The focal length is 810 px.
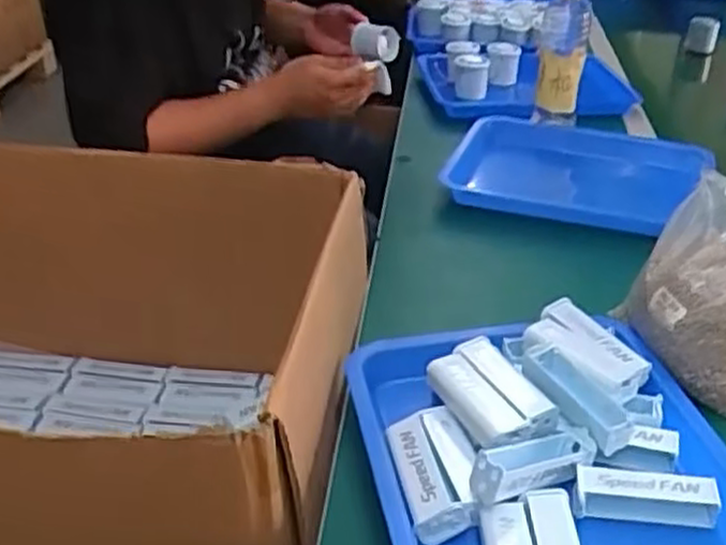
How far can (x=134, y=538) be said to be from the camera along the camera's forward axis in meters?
0.532

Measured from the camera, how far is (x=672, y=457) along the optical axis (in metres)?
0.578

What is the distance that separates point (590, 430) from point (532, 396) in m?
0.051

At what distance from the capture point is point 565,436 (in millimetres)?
586

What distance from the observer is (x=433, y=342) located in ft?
2.272

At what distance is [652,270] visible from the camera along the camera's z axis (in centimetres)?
68.3

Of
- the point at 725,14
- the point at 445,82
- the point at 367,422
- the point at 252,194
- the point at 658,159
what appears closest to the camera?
the point at 367,422

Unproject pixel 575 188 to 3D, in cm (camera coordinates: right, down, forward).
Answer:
(31.0, -12.0, 114.9)

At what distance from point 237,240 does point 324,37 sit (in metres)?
0.677

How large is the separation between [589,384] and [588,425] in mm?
45

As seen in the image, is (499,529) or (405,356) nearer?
(499,529)

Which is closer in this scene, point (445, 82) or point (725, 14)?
point (445, 82)

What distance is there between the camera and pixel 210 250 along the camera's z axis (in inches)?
34.97

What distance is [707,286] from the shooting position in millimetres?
637

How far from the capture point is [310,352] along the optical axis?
0.616 metres

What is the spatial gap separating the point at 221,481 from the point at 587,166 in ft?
2.725

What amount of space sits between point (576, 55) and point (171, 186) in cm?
58.8

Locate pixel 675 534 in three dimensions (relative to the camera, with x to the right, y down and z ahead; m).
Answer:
(0.225, 0.189, 0.545)

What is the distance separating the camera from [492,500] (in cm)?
52.9

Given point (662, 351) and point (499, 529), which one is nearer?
point (499, 529)

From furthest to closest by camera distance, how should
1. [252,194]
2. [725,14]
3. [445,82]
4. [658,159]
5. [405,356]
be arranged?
[725,14], [445,82], [658,159], [252,194], [405,356]

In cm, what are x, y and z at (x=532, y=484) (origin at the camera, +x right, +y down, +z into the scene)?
(11.9, 14.8, 54.4)

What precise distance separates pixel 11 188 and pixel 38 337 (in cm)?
18.0
